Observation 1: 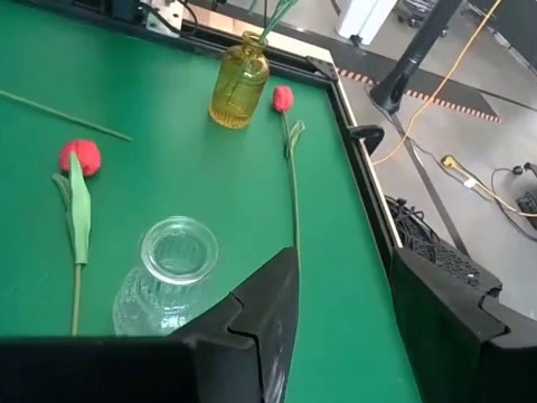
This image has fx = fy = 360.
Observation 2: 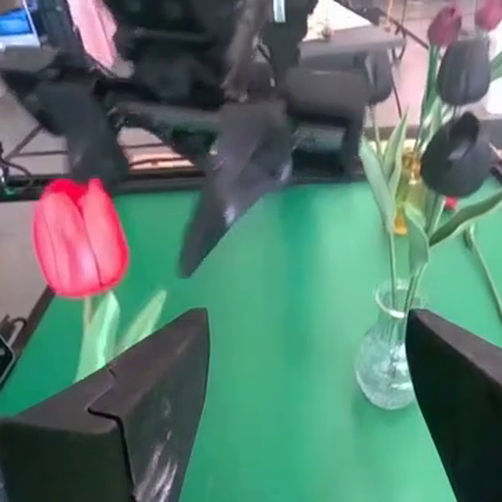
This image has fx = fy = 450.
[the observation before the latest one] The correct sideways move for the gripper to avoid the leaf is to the right.
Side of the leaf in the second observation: right.
